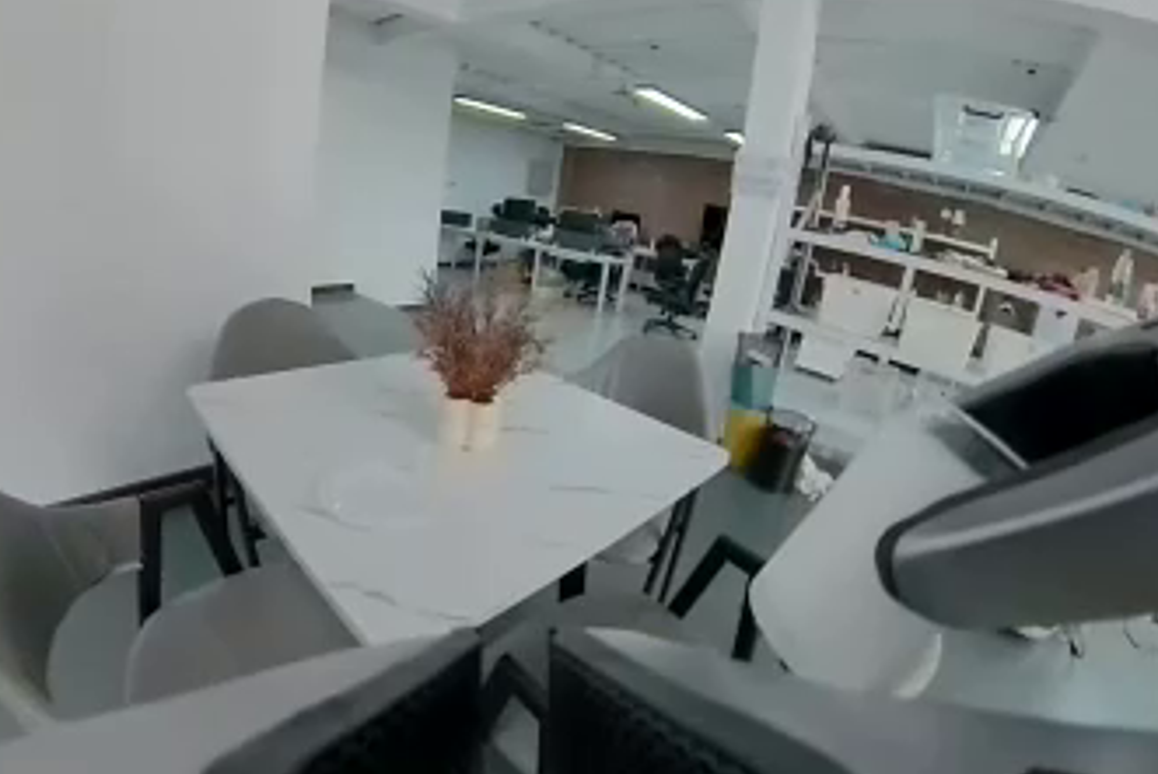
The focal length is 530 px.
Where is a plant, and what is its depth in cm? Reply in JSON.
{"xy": [481, 334], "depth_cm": 71.9}
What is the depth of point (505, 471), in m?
0.75
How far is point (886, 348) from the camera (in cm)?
213.1
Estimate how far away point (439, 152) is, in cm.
491.2
